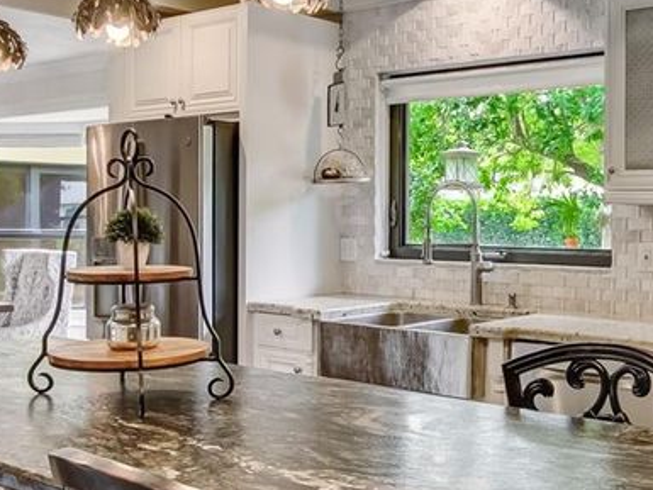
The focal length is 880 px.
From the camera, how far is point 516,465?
1.46 m

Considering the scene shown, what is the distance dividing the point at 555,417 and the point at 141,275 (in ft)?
3.01

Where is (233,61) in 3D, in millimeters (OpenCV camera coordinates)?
(-402, -841, 4117)

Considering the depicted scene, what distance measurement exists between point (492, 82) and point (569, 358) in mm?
2187

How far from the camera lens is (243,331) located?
13.6 ft

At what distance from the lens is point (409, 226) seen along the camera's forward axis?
4325 mm

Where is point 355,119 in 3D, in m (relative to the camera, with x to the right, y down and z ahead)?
(0.16, -0.63, 4.40)

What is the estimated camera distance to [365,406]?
1.95 m

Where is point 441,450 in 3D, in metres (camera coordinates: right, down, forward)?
(0.21, 0.37, 1.57)

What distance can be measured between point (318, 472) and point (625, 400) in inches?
40.4

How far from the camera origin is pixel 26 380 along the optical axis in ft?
7.62

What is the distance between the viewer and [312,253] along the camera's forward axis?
4420 millimetres

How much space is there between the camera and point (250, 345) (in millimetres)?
4147

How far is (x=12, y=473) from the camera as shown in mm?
1570

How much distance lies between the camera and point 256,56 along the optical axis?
409 centimetres

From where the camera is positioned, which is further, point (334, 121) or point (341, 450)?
point (334, 121)

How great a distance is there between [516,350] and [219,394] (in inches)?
54.2

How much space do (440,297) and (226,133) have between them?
1.24 metres

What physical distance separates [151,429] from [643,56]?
2235mm
